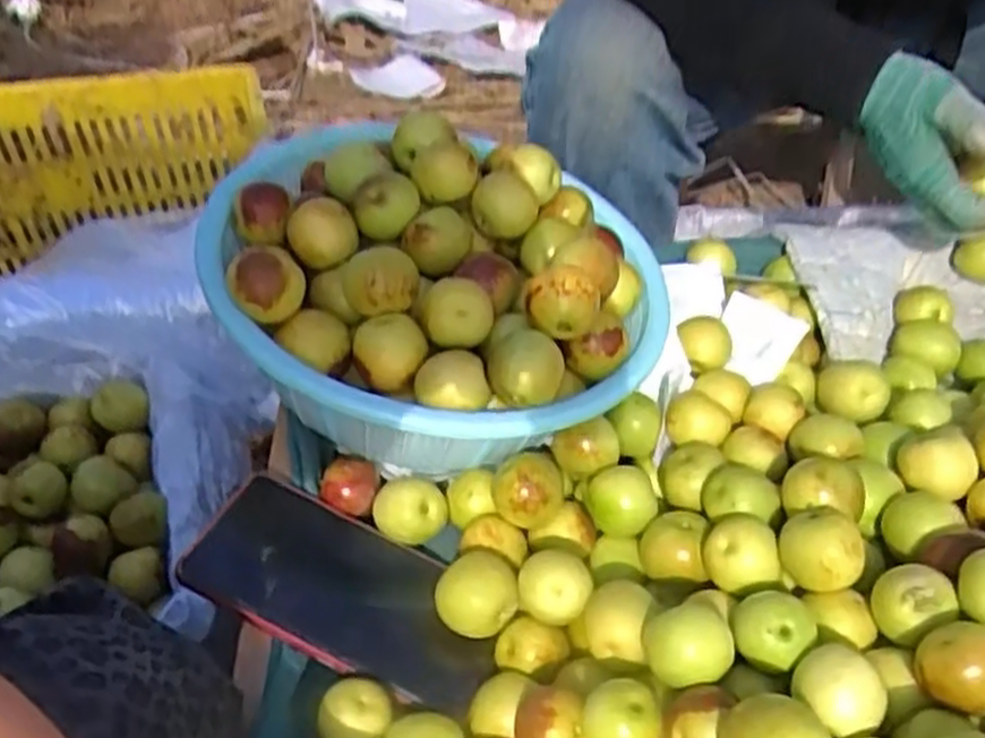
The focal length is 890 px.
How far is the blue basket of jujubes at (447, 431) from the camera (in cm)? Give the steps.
Edges: (200, 286), (667, 289)
Physical size: about 27.3 cm
Size in the image = sqrt((667 - 200)^2 + (289 - 286)^2) = 467 px
Depth = focal length * physical size / size in the image = 890 * 27.3 / 467 = 52.0 cm
